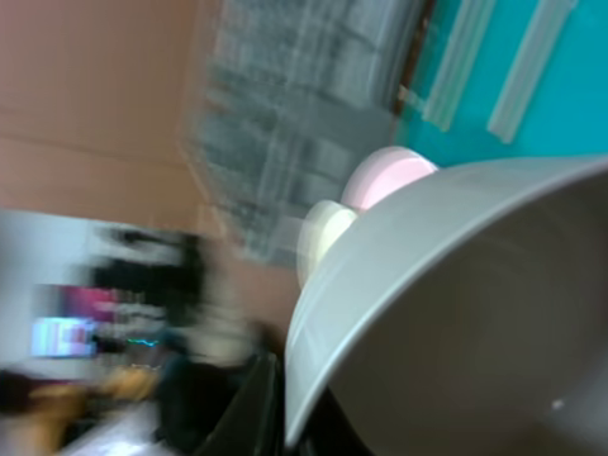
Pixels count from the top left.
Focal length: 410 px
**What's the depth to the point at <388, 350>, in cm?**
12.4 centimeters.

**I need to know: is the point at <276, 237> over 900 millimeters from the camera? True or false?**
false

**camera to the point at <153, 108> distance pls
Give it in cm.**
82.1 centimeters or so.

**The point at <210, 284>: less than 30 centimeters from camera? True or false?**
false

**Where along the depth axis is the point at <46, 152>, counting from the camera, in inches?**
30.4 inches from the camera.

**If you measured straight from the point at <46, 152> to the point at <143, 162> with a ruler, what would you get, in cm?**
Somewhere around 18.2 centimeters.

